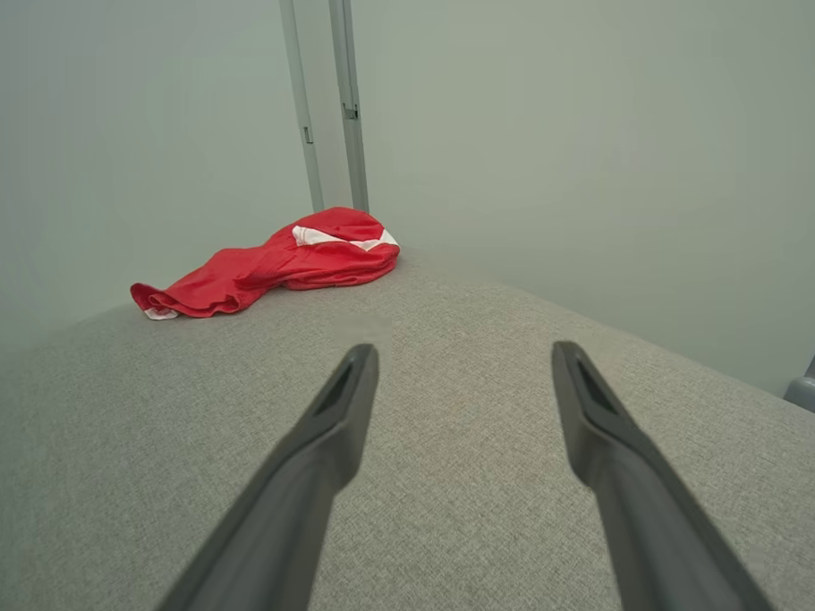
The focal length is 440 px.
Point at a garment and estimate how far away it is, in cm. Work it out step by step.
Location: (335, 249)
Edge pixels: (132, 294), (390, 236)
Apparent size = √((390 − 132)² + (294 − 236)²) = 264 px
True size ≈ 25.9 cm
Depth = focal length × true size / apparent size = 440 × 25.9 / 264 = 43.2 cm
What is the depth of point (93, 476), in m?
0.248
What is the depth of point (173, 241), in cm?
71.6
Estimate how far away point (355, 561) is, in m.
0.198
